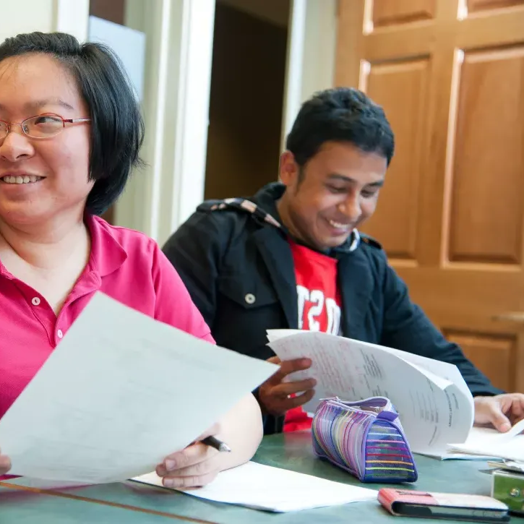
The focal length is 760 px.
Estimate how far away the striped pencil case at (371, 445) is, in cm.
96.5
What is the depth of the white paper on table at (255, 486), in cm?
86.9
